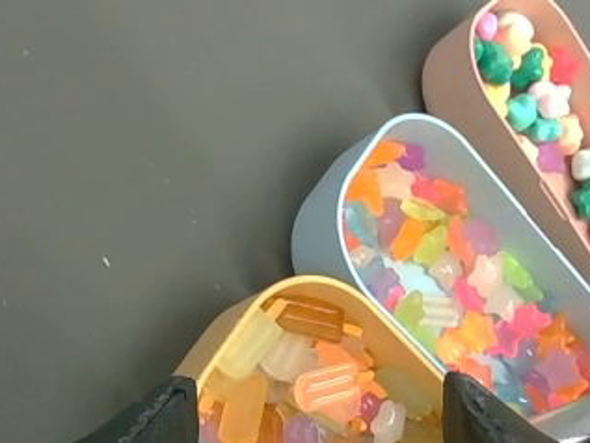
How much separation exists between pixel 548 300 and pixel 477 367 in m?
0.06

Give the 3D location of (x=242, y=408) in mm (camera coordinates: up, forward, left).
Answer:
(-68, 260, 19)

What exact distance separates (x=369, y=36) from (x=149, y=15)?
0.400 feet

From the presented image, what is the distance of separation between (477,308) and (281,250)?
0.11 meters

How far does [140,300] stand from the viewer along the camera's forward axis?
0.902ft

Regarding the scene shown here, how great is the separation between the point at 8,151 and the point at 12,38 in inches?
1.80

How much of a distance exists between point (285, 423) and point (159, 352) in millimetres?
55

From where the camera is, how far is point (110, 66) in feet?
0.98

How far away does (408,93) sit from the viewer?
39.0 centimetres

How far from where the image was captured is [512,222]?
13.74 inches

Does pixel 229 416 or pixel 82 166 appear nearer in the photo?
pixel 229 416

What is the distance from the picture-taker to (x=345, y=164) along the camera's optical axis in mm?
306

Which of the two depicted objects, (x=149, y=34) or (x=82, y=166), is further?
(x=149, y=34)

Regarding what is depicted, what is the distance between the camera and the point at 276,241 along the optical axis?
317 mm

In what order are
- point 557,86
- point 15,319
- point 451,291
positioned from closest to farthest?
1. point 15,319
2. point 451,291
3. point 557,86

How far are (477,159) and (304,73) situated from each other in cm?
9.1

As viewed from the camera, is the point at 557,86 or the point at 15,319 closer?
the point at 15,319

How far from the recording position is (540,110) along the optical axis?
413 millimetres

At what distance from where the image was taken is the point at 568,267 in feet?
1.15

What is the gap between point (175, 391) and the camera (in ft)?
0.43

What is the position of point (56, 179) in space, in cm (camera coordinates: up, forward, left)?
(1.5, 27.2, 8.7)

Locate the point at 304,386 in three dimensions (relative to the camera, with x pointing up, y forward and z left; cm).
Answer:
(-6.3, 27.3, -0.4)

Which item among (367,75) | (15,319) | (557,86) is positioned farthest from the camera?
(557,86)
